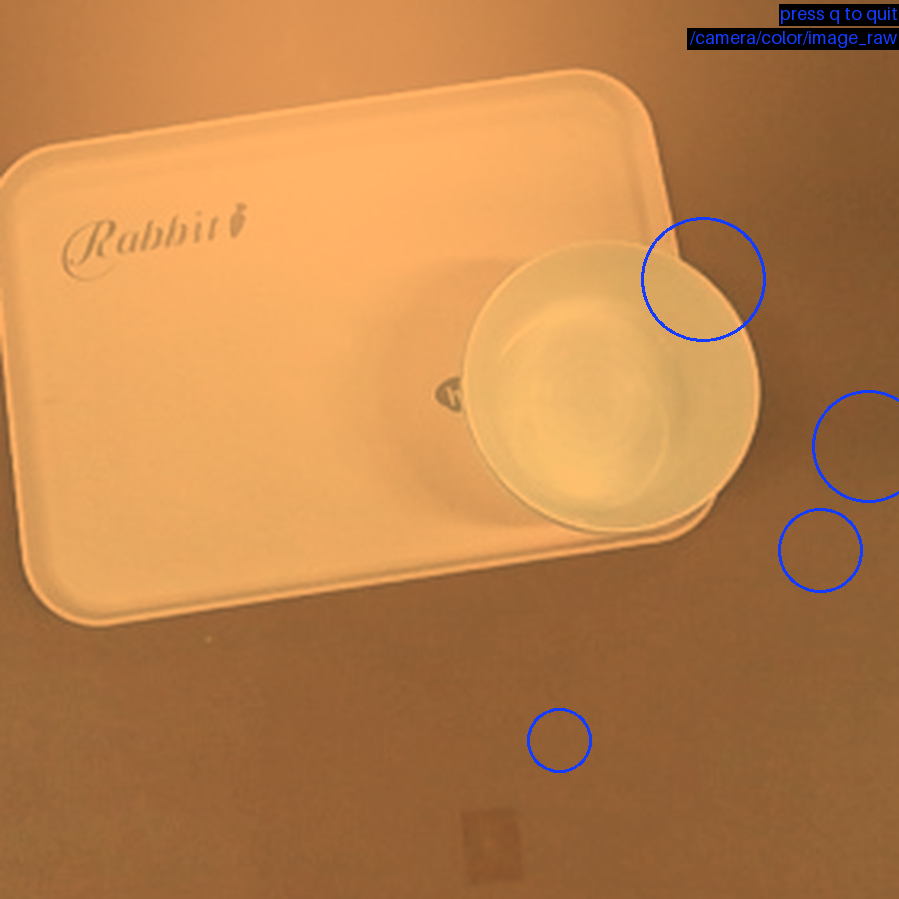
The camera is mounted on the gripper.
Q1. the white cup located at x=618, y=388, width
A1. 12.1 centimetres

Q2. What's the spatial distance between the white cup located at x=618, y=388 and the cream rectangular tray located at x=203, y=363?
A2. 18.4 centimetres

